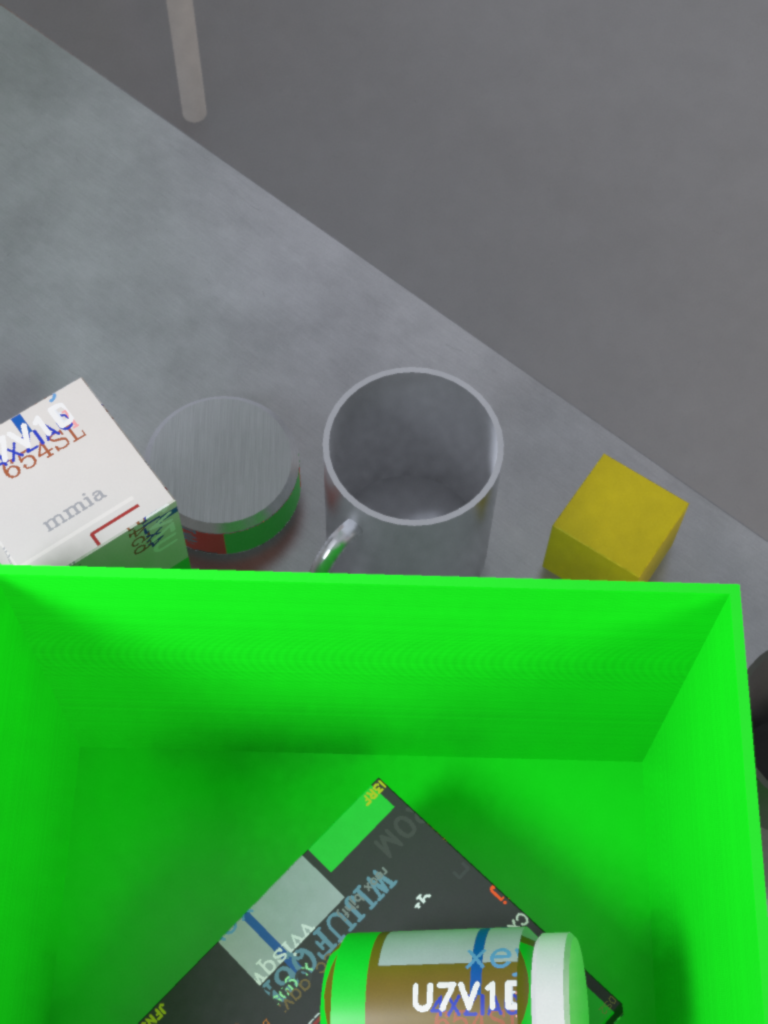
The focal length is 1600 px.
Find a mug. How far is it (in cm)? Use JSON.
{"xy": [409, 473], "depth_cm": 89.7}
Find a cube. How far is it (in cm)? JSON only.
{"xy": [614, 527], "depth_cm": 83.3}
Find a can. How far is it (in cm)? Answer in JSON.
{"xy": [227, 472], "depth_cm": 86.4}
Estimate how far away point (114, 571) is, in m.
0.63
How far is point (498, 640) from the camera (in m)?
0.68
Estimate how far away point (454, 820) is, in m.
0.81
